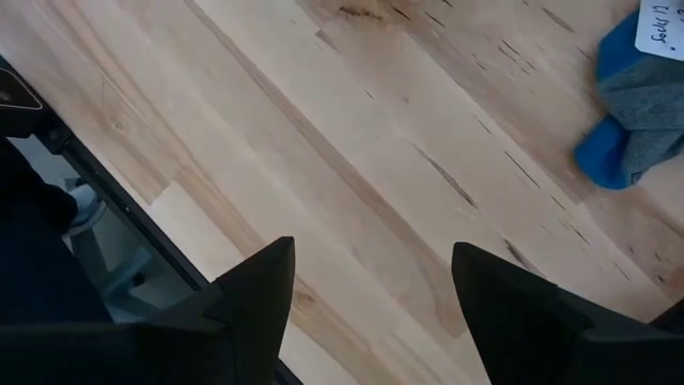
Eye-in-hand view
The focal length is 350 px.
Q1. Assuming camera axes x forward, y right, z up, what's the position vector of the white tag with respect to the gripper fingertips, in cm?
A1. [7.8, 16.2, 10.2]

